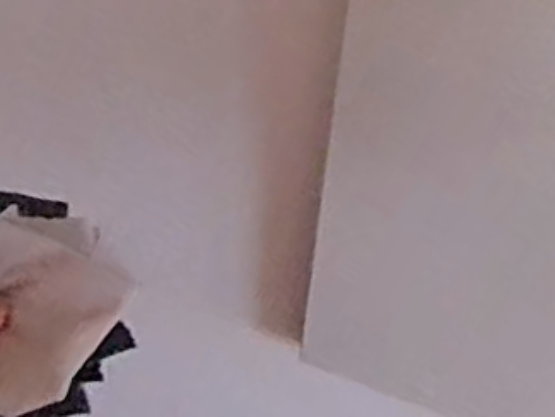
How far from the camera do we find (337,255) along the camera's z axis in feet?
1.821

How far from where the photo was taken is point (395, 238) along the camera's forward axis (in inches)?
20.66

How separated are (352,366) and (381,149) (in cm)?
20.4

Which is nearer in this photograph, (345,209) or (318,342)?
(345,209)

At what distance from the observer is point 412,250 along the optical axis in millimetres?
524

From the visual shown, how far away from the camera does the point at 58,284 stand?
0.500 meters

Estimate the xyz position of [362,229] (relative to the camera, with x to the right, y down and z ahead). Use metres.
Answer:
(0.047, 0.012, 0.529)

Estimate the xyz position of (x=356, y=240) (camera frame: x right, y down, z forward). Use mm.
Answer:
(44, 18, 537)

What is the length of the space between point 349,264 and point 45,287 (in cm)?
17.2

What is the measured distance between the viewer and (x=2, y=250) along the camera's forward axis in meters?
0.497

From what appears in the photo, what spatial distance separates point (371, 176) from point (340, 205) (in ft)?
0.088

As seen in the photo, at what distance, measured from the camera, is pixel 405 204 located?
502 millimetres

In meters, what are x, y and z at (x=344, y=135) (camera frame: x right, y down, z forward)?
(0.033, -0.036, 0.477)

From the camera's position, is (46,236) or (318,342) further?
(318,342)

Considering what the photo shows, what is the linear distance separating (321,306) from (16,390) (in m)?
0.194

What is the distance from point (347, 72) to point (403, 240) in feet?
0.386

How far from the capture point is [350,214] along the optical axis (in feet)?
1.718

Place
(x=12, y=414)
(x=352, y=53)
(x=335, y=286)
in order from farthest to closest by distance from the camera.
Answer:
(x=335, y=286) → (x=12, y=414) → (x=352, y=53)

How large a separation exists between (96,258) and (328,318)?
16.5 centimetres

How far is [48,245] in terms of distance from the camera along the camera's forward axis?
502 millimetres

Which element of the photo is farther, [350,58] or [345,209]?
[345,209]

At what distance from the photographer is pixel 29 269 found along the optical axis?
0.500m

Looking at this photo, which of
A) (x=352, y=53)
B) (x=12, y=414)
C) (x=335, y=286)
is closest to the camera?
(x=352, y=53)
